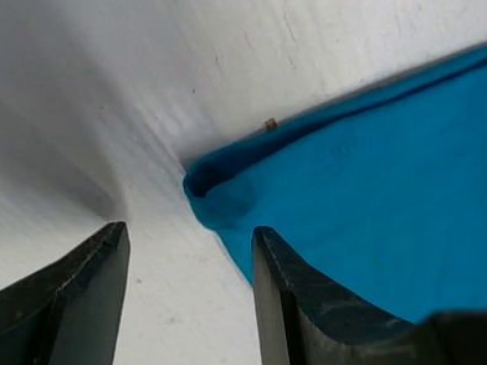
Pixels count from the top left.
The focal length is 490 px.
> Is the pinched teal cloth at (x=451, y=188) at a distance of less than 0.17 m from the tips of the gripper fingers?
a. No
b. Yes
b
